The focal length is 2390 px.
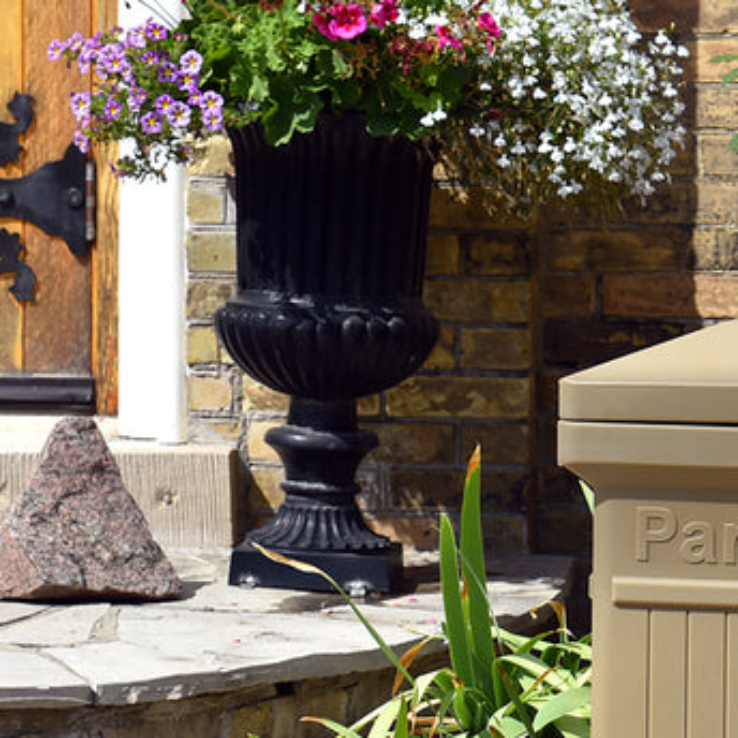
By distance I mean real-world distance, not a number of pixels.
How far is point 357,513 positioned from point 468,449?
445mm

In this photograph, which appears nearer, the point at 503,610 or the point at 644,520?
the point at 644,520

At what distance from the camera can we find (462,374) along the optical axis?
5.00 meters

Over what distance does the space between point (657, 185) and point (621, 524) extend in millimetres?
2340

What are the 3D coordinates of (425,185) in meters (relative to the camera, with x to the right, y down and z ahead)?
(0.11, -0.35, 4.57)

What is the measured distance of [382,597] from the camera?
4.50m

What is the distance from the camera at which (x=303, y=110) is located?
4331 millimetres

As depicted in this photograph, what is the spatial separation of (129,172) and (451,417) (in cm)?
87

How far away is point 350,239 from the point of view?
176 inches

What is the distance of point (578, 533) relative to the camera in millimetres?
5208

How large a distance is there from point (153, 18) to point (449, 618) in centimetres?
193

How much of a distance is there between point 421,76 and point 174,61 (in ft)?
1.51

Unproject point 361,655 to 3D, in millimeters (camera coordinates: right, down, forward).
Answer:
(-13, 477, 3963)

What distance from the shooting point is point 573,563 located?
5037 mm

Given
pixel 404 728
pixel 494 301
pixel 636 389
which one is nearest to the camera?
pixel 636 389

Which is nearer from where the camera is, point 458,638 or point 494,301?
point 458,638

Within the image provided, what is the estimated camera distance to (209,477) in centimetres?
496

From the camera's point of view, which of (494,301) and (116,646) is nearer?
(116,646)

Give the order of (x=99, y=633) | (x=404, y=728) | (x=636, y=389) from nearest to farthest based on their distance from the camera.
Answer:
(x=636, y=389) → (x=404, y=728) → (x=99, y=633)

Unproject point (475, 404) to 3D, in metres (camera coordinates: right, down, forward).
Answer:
(0.22, 0.07, 4.99)

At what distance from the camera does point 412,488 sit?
5037mm

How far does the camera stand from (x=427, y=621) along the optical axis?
426 centimetres

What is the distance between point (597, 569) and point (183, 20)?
80.1 inches
